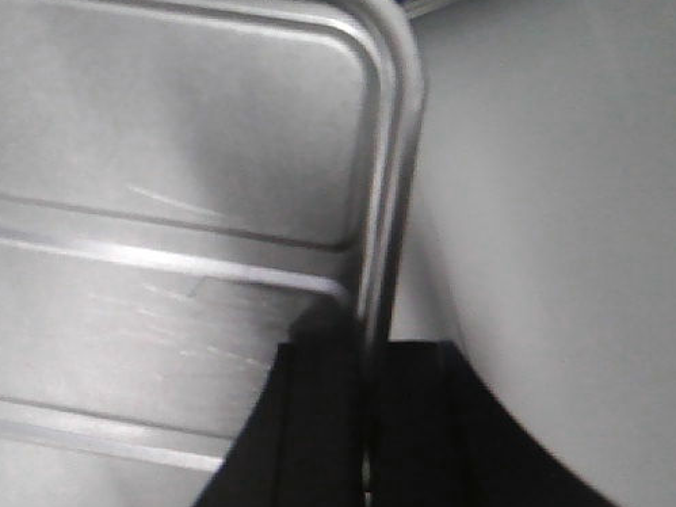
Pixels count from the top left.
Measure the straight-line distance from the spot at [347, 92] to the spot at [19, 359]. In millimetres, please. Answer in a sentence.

The 3D distance between the spot at [347, 92] and the spot at [19, 359] comes to 86 millimetres.

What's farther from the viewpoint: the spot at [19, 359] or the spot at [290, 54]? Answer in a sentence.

Comparing how far the spot at [19, 359] and the spot at [290, 54] are from the camera, the farther is the spot at [19, 359].

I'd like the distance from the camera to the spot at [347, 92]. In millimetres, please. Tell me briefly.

The spot at [347, 92] is at a depth of 109 millimetres.

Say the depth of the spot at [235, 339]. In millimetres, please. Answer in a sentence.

The spot at [235, 339] lies at roughly 129 millimetres from the camera.

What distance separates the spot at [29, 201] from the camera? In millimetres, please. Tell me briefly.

The spot at [29, 201] is at a depth of 125 millimetres.

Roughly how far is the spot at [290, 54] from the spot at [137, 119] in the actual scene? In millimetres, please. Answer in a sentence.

The estimated distance from the spot at [137, 119] to the spot at [290, 54] is 30 millimetres.

